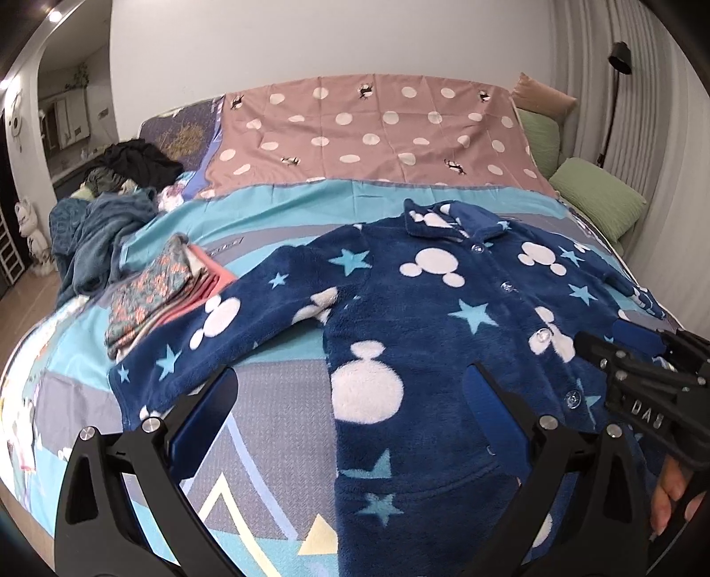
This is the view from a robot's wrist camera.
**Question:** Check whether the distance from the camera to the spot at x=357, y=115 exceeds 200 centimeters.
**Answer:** no

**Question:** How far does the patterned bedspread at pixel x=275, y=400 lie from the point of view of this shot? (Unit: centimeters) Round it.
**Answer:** It's about 19 centimeters away.

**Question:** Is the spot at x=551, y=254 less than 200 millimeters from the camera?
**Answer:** no

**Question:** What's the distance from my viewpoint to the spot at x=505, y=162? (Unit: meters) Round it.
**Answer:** Approximately 0.94 meters.

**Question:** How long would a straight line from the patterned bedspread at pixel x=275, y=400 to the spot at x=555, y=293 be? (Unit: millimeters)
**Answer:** Somewhere around 333 millimeters.

